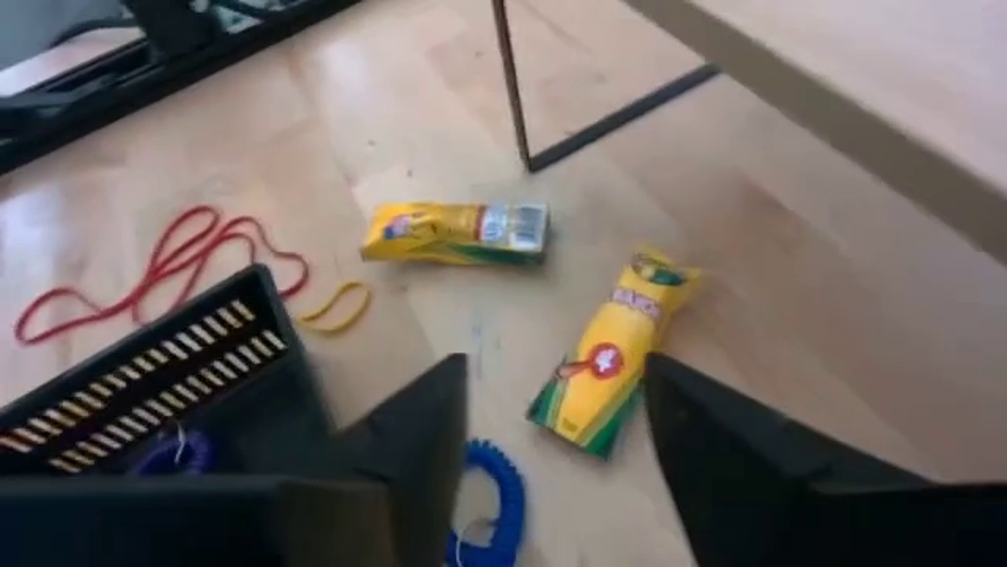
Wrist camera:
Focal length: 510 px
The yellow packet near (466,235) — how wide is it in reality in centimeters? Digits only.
3.0
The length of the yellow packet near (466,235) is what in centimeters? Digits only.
9.1
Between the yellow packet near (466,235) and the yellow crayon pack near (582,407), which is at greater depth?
yellow packet
